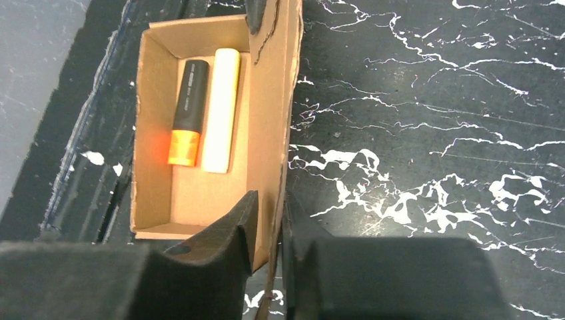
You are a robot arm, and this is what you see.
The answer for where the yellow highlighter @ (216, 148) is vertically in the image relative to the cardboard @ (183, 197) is up.
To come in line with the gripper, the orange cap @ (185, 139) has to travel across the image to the right.
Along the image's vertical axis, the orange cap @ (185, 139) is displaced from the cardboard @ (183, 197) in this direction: up.
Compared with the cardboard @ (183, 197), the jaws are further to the right in the image.
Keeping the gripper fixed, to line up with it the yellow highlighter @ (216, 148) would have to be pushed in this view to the right.
